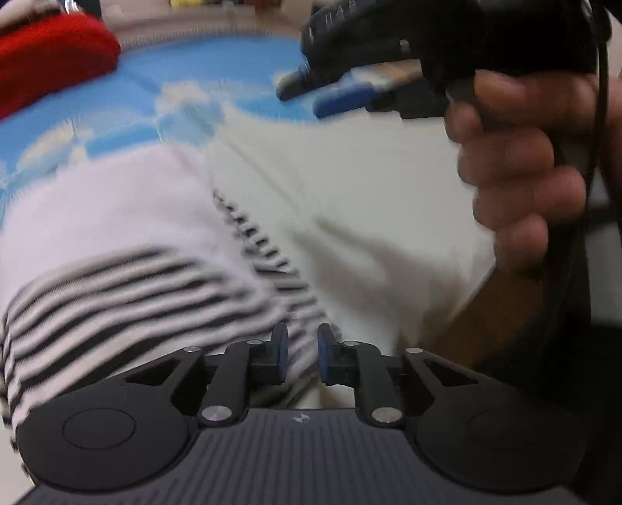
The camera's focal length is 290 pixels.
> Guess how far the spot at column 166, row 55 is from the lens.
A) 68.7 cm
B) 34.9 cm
A
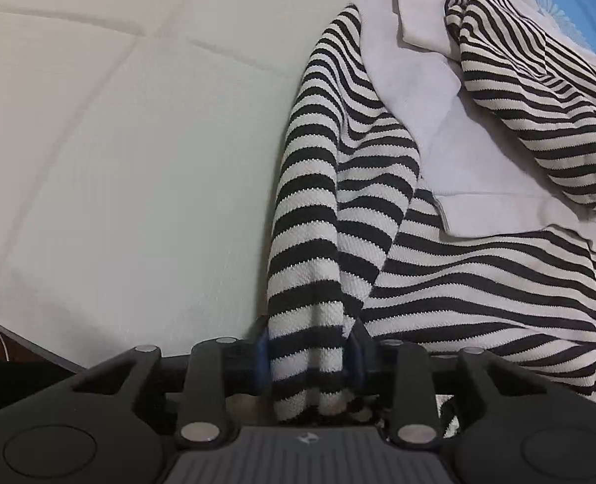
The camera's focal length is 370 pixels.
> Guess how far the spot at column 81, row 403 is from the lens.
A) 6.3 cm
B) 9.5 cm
A
